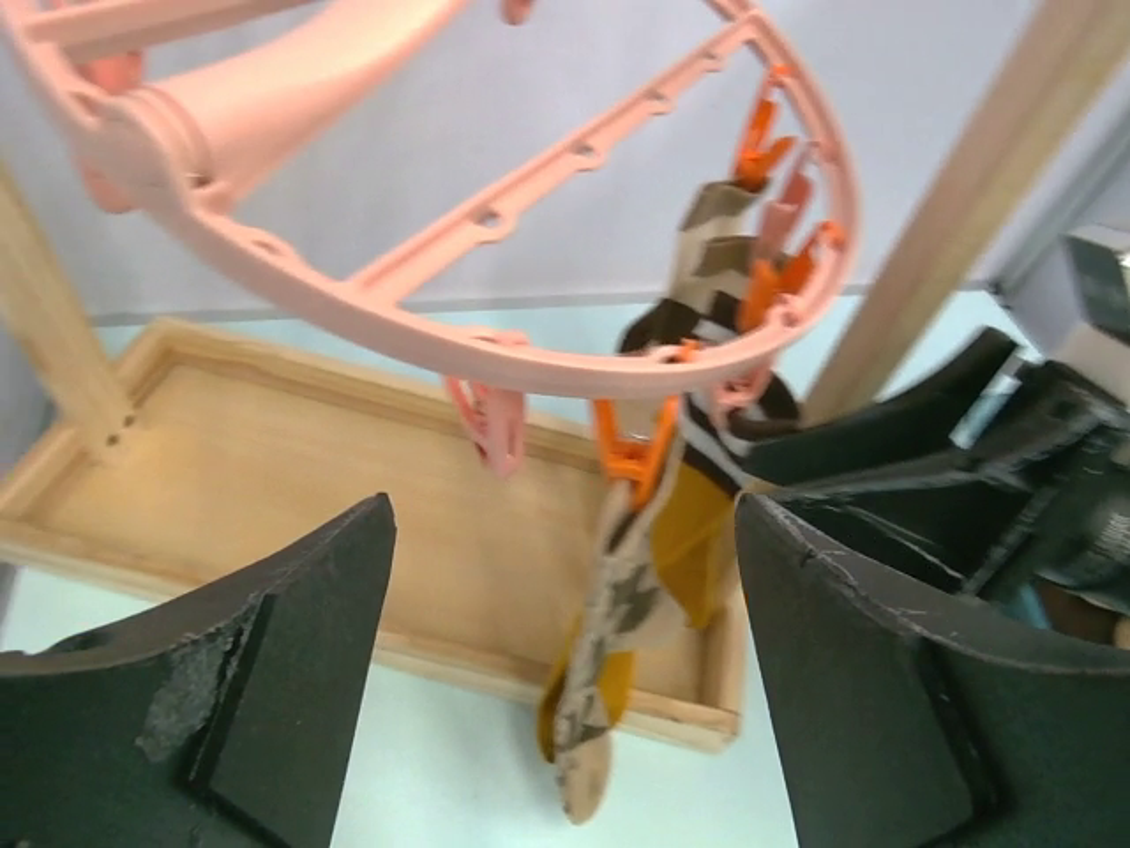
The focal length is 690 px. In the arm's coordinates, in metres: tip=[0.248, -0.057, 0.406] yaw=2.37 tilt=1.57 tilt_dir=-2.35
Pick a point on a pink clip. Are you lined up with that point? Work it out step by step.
Pink clip: pixel (491, 414)
Where the gripper would land if it went straight down: (492, 838)
Offset right in the picture ≈ -0.018 m
Offset up in the picture ≈ 0.062 m
Picture right, in the arm's axes = (cos(yaw), sin(yaw)) = (cos(2.37), sin(2.37)) = (-0.717, 0.697)
Picture up, in the arm's axes = (-sin(yaw), cos(yaw)) = (-0.697, -0.717)
Move = offset right * picture right + offset up * picture up = -0.018 * (-0.717, 0.697) + 0.062 * (-0.697, -0.717) = (-0.030, -0.057) m
New position = tip + move = (0.248, -0.057) + (-0.030, -0.057) = (0.218, -0.114) m
Length of the move = sqrt((-0.030)^2 + (-0.057)^2) = 0.064 m
Lined up (within 0.02 m)? 0.064 >= 0.02, so no
